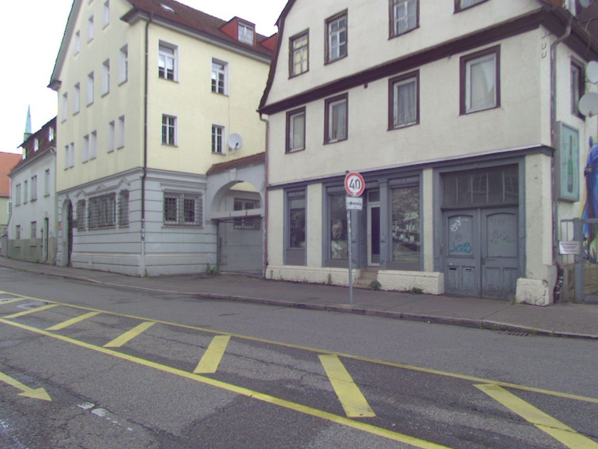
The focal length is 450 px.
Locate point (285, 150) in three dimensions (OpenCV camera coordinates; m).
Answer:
(-0.51, -2.72, 17.12)

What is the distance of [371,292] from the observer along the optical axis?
43.0 ft

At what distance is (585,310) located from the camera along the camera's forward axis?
972cm

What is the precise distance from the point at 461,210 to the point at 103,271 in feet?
54.9

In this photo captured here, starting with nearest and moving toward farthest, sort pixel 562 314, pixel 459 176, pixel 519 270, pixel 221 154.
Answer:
pixel 562 314
pixel 519 270
pixel 459 176
pixel 221 154

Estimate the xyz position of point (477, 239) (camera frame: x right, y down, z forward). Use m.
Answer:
(4.70, 0.38, 11.94)

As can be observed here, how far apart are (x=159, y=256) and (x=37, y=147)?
21.0 metres

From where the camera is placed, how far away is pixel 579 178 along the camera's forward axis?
11801mm

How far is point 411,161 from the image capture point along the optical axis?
13.2 m

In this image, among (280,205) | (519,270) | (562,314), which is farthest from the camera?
(280,205)

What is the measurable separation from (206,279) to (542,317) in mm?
12380

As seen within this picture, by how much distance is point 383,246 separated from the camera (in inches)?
540

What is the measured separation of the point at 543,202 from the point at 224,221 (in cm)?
1378

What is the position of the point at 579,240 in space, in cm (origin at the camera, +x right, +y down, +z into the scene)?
(743, 41, 1204)

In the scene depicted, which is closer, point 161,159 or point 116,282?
point 116,282

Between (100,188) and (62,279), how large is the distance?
4.89 meters

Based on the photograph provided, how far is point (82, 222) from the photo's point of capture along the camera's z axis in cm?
2442

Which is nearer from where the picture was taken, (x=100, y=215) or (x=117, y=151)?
(x=117, y=151)

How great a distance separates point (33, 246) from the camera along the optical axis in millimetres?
31408

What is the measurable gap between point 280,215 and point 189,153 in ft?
20.0

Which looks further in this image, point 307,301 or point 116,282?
point 116,282

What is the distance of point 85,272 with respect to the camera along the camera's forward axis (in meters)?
22.3

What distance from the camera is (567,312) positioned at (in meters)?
9.51
